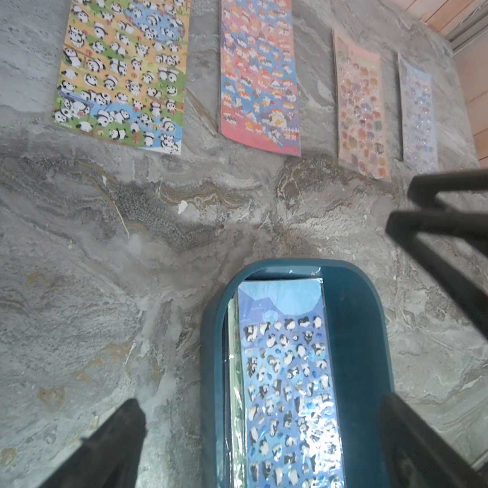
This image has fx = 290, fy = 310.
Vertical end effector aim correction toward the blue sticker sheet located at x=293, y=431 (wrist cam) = Down
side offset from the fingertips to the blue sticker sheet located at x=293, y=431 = 25 mm to the right
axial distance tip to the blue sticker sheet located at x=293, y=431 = 81 mm
